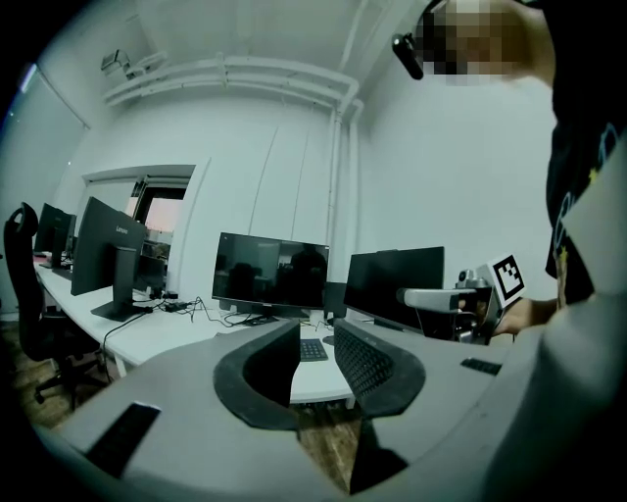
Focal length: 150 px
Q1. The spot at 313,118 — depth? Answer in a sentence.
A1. It's 1278 mm away.

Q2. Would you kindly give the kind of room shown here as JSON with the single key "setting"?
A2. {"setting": "office"}

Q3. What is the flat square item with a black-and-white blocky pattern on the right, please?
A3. A fiducial marker

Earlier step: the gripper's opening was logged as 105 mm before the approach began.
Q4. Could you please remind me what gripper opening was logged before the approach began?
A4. The logged gripper opening was 105 mm.

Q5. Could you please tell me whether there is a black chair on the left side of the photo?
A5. Yes, there is a black chair on the left side.

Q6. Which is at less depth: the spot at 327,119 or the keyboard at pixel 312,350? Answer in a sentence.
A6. The keyboard at pixel 312,350 is closer.

